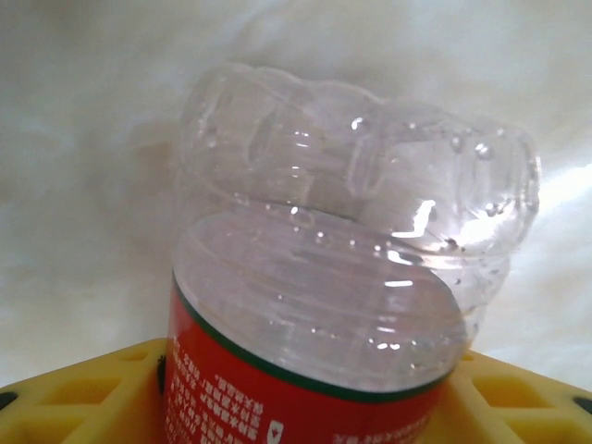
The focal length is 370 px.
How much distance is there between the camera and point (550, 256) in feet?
0.363

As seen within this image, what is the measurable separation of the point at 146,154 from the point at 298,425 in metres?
0.086

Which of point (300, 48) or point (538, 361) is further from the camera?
point (538, 361)

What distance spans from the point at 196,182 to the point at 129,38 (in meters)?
0.042

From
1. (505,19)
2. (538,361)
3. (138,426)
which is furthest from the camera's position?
(538,361)

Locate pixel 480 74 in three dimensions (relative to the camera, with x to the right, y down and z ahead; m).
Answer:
(0.050, -0.040, 0.095)

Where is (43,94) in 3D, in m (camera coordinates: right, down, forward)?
(-0.071, -0.038, 0.104)

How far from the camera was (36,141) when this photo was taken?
0.357 ft

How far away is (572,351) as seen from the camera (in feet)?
0.398

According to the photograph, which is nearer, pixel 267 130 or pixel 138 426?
pixel 138 426

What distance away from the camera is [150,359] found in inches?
3.06

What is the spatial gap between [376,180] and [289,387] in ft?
0.222

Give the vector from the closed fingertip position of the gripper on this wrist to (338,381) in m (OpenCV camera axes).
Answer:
(0.007, -0.010, -0.037)

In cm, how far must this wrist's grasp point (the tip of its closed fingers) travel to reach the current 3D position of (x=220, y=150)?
6.1

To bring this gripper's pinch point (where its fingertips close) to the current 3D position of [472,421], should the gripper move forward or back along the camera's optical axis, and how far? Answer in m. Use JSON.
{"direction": "back", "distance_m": 0.033}

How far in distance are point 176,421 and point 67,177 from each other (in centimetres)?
8.4

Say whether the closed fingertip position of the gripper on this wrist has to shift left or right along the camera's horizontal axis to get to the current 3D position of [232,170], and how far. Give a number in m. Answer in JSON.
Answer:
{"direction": "left", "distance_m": 0.018}

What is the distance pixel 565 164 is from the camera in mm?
101

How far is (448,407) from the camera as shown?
69 mm

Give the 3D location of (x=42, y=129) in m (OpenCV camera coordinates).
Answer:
(-0.074, -0.029, 0.107)

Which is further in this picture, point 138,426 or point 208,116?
point 208,116

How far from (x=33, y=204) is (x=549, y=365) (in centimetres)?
18.1

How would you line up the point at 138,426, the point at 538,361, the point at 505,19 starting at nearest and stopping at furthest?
the point at 138,426 < the point at 505,19 < the point at 538,361

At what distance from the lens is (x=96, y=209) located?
0.115m

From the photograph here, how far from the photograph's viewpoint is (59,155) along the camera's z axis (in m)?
0.110

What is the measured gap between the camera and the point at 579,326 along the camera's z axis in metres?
0.118

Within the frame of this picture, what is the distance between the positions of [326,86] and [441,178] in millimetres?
42
